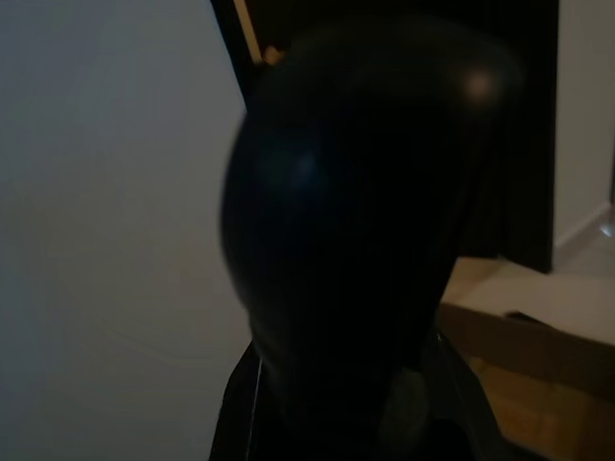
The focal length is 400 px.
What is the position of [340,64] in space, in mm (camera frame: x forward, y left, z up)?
(59, -5, 25)

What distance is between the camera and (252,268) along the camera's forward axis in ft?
0.202

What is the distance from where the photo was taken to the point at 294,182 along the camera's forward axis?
0.052 meters

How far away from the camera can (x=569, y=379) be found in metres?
0.896

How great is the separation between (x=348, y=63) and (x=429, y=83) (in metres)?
0.012

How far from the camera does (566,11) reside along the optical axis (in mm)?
913

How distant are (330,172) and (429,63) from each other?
0.021 m

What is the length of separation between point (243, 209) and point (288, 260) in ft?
0.034

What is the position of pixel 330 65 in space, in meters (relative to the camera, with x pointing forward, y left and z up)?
(0.064, -0.004, 0.027)

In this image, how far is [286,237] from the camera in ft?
0.182

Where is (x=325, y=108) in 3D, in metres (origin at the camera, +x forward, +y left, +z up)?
(0.051, -0.002, 0.016)

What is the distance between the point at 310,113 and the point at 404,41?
0.018 metres

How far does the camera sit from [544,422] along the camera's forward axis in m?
0.882

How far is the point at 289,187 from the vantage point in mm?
52

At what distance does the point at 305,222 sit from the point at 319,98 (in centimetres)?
1.6

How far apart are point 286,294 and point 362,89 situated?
3.1cm

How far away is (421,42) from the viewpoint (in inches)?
2.20

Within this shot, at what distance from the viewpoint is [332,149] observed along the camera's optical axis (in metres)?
0.050
